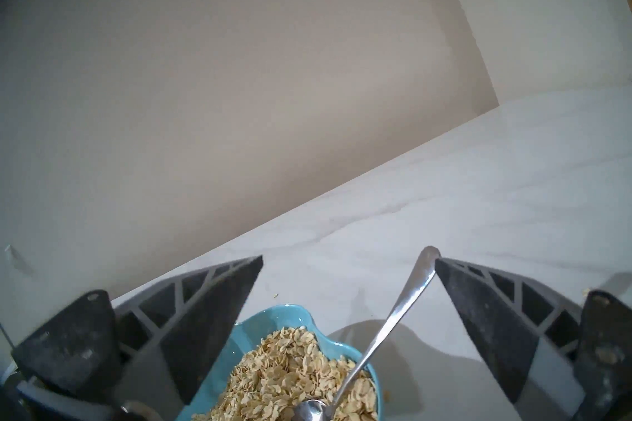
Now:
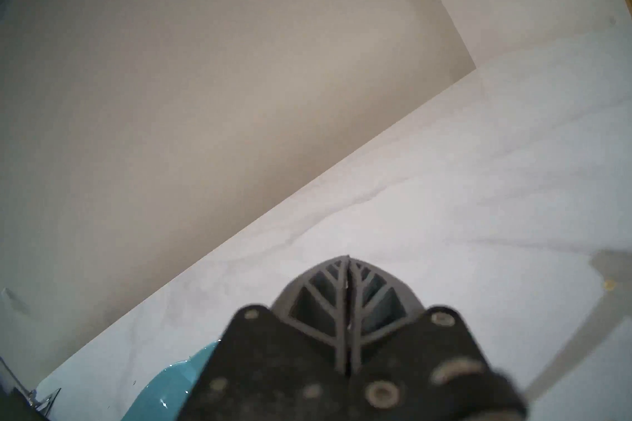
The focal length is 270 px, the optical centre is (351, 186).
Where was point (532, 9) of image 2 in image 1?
[557, 58]
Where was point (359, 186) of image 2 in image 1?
[382, 200]
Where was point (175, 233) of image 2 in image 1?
[194, 219]
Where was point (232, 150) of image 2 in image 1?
[261, 150]
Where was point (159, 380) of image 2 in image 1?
hidden
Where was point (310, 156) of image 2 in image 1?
[332, 165]
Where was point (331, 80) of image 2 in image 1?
[362, 98]
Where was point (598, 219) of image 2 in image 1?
[586, 247]
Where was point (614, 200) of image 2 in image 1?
[600, 235]
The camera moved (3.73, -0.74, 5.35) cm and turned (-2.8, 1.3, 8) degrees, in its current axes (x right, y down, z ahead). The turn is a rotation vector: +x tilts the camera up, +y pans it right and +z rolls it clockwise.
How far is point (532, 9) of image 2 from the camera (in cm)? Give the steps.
Same point in image 1: (557, 58)
Lens distortion: too large to triangulate
Depth ≈ 60.9 cm
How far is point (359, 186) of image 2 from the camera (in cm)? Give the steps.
Same point in image 1: (382, 200)
Lens distortion: small
Without the rotation = (382, 200) rotated by (2.8, -1.3, -8) degrees = (377, 183)
Parallax in x = 377 − 359 = 18 px
Pixels from centre = 377 − 351 = 26 px
Depth = (focal length × move right − pixels from centre × move ahead) ÷ parallax = (270 × 3.73 − 26 × 5.35) ÷ 18 = (1007.1 − 139.1) ÷ 18 = 868 ÷ 18 = 48.2 cm
